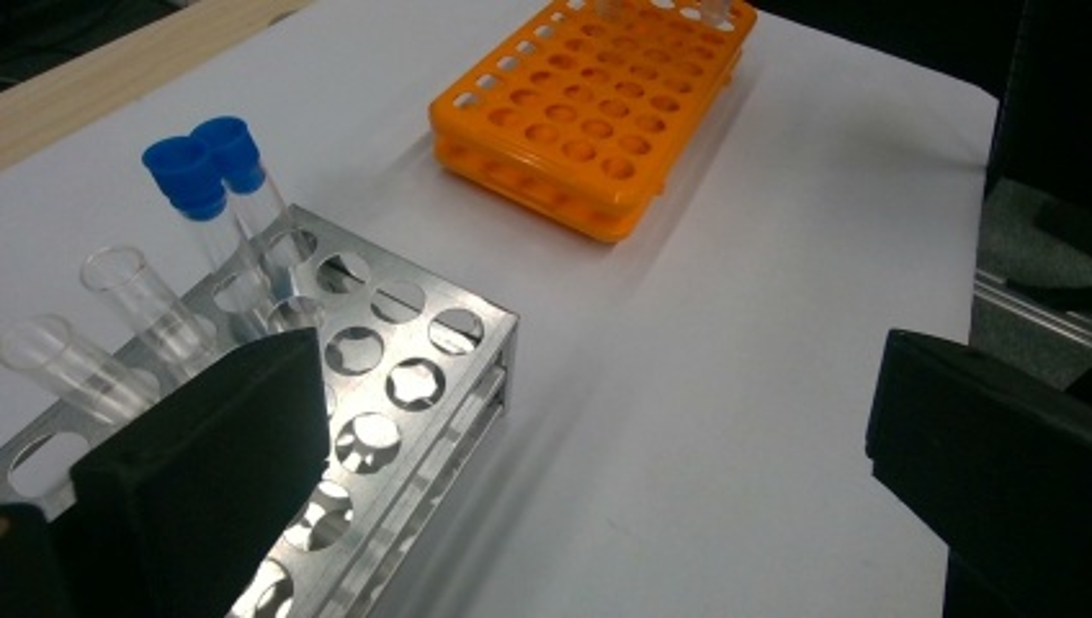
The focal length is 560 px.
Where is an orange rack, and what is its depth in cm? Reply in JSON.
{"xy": [593, 117], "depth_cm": 30.6}
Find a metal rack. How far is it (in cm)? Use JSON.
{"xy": [426, 348], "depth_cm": 18.4}
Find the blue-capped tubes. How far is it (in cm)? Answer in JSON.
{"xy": [212, 176], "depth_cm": 15.3}
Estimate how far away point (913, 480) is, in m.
0.077
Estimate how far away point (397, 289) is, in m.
0.198
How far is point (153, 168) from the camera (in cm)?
14.6
